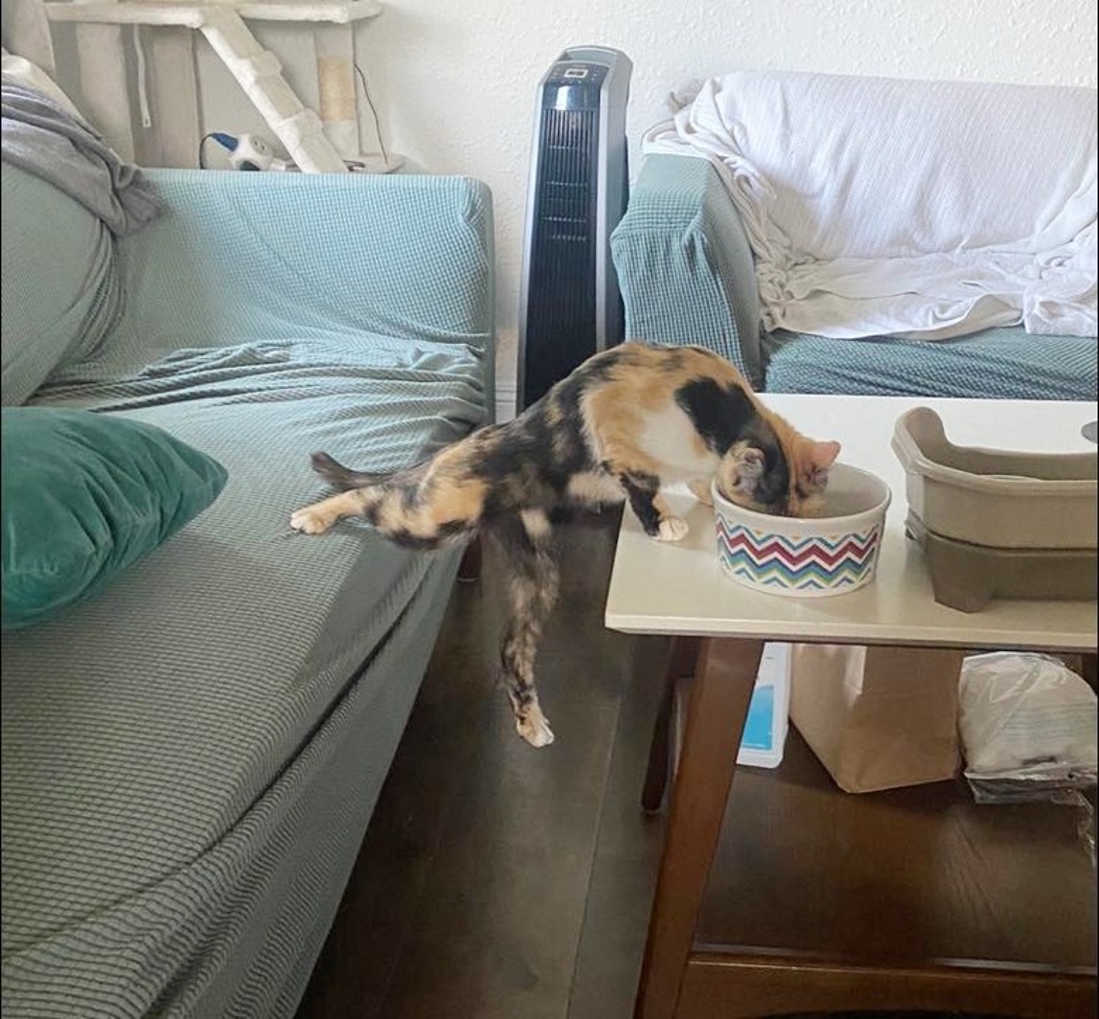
**the ceramic pet bowl at (806, 540) further than 10 feet from cam**
No.

**the paper bag at (878, 712) further than 3 feet from cam**
Yes.

**the calico cat further than 3 feet from cam**
Yes.

**the white plastic bag at (1025, 727) further than 4 feet from cam**
Yes.

**pixel (316, 241) further than 3.6 feet from cam**
Yes.

